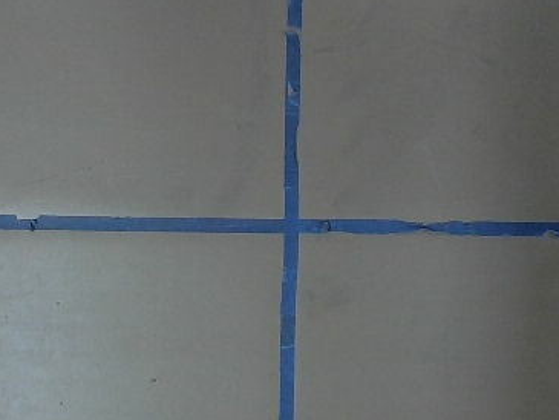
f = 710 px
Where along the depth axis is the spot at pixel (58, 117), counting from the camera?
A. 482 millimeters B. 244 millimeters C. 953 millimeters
A
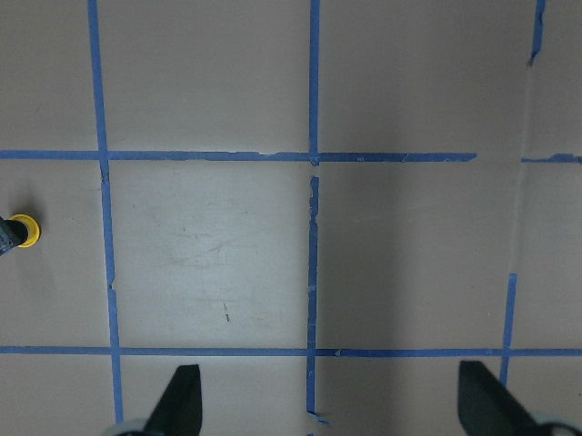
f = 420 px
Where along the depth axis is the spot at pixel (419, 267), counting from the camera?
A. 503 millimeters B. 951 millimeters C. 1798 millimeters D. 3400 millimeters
A
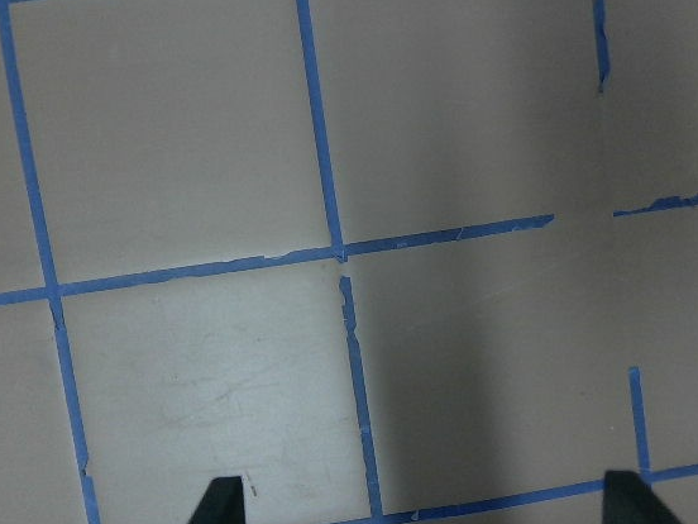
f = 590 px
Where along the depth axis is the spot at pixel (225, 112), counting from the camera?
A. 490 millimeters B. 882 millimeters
A
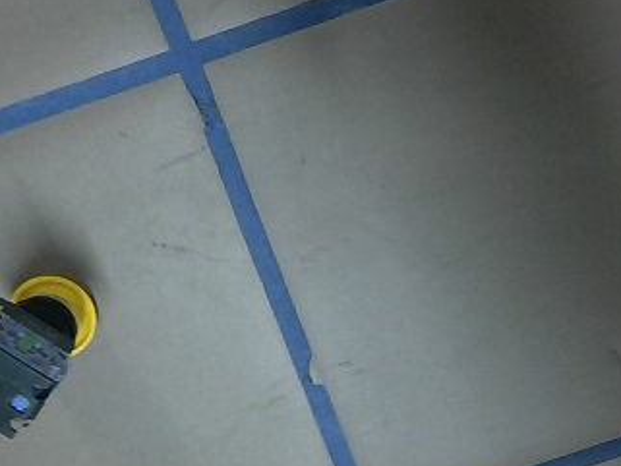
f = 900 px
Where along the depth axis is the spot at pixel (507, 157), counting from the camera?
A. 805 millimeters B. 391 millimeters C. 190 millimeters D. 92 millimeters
B
